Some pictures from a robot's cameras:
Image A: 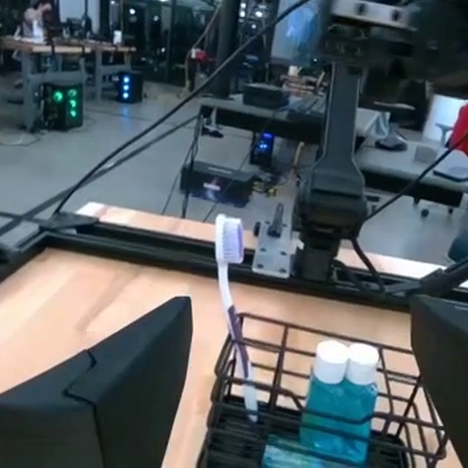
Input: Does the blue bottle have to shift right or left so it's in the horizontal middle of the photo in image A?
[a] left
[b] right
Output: [a] left
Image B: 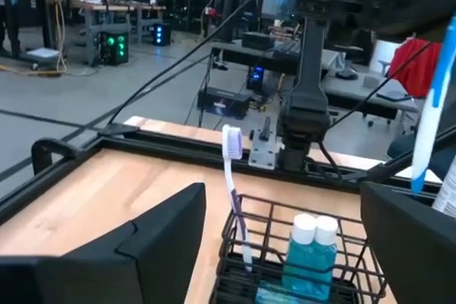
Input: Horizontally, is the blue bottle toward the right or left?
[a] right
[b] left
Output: [a] right
